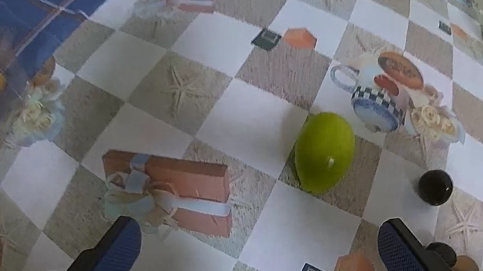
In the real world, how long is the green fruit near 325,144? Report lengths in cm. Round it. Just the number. 5
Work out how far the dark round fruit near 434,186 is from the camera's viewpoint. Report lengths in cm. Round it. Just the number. 18
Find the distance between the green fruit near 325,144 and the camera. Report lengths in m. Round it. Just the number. 0.17
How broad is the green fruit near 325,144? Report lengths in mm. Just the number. 38
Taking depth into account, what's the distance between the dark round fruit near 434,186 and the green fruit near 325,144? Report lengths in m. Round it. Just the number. 0.10
